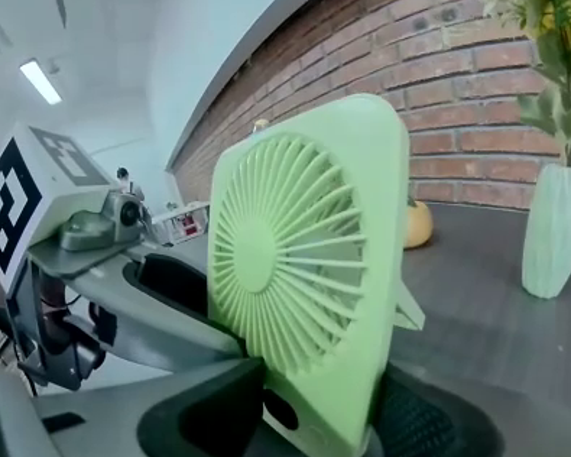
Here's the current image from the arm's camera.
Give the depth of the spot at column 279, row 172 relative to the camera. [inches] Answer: Estimated at 3.7 inches.
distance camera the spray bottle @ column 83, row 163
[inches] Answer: I can't spot any spray bottle.
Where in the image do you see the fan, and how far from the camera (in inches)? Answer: column 302, row 268, 3.2 inches
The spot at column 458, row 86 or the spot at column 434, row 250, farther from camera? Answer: The spot at column 458, row 86 sits farther back.
